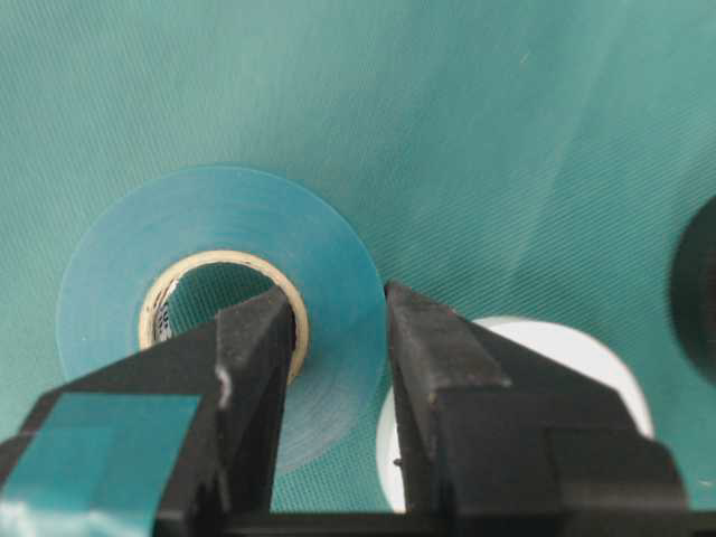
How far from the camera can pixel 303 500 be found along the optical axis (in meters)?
0.209

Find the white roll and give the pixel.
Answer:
[559,358]

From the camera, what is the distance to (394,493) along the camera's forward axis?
0.637ft

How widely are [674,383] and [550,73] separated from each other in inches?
4.04

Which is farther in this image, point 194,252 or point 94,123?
point 94,123

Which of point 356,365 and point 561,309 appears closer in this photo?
point 356,365

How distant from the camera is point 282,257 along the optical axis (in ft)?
0.523

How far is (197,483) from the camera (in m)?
0.081

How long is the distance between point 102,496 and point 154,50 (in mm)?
147

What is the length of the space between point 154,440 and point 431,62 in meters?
0.158

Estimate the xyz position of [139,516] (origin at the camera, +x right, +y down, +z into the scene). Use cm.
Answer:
(-2.3, 2.5, 7.8)

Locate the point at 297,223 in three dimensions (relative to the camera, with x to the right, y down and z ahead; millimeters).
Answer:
(-12, -12, 160)

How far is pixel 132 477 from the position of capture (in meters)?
0.077

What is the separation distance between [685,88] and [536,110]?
0.159 feet

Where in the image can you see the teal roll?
(218,303)

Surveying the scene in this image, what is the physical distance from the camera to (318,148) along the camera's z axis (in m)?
0.204

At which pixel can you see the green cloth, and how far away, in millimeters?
[448, 124], 210 millimeters

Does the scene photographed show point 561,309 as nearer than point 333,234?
No

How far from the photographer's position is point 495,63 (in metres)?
0.211

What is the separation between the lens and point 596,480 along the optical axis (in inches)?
3.09
